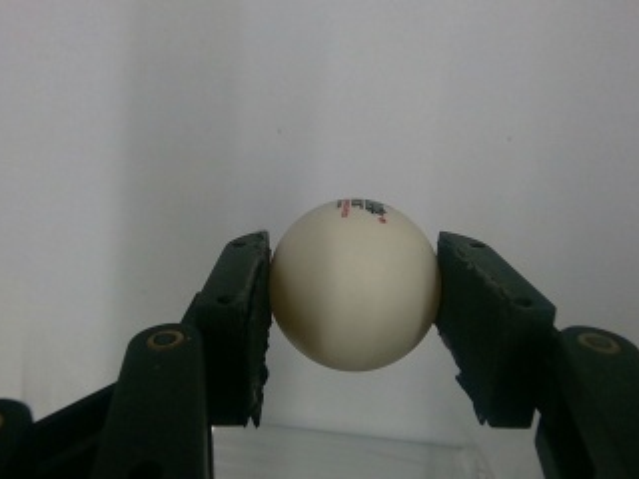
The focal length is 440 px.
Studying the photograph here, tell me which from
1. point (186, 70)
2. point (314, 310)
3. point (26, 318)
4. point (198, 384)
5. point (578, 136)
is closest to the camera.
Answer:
point (198, 384)

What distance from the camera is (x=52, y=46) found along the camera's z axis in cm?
26.4

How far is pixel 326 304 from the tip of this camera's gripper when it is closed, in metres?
0.037

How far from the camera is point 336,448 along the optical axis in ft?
0.863

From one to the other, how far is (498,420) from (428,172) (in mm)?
187

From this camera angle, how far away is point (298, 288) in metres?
0.080

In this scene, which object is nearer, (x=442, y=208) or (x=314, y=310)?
(x=314, y=310)

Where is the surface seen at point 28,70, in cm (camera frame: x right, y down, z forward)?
(-18.2, -10.5, 26.7)

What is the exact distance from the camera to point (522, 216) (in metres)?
0.239

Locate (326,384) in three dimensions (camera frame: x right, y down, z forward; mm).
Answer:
(4, 87, 262)

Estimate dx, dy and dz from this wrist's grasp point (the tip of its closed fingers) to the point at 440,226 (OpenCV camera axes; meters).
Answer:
(0.059, -0.015, 0.132)

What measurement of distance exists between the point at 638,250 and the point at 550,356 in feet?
0.714

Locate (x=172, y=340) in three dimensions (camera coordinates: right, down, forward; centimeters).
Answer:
(-2.2, 1.5, 6.6)

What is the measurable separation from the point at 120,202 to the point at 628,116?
292mm

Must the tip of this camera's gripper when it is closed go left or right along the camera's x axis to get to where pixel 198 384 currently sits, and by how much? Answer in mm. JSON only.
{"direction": "left", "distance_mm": 24}

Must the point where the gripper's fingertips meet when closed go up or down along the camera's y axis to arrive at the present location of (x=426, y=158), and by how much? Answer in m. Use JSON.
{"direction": "up", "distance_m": 0.053}

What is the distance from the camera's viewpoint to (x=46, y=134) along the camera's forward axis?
269 millimetres

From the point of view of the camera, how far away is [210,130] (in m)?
0.256

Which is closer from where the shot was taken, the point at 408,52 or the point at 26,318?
the point at 408,52

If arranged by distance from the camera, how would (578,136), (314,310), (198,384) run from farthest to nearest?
1. (578,136)
2. (314,310)
3. (198,384)

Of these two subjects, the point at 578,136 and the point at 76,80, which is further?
the point at 76,80

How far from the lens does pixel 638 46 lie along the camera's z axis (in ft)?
0.737

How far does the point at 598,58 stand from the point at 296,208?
7.06 inches

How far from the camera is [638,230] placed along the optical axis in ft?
0.765

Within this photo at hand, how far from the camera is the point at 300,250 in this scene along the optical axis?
0.264 feet

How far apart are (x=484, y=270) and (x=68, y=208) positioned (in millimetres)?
273

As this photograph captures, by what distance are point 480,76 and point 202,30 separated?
0.524ft
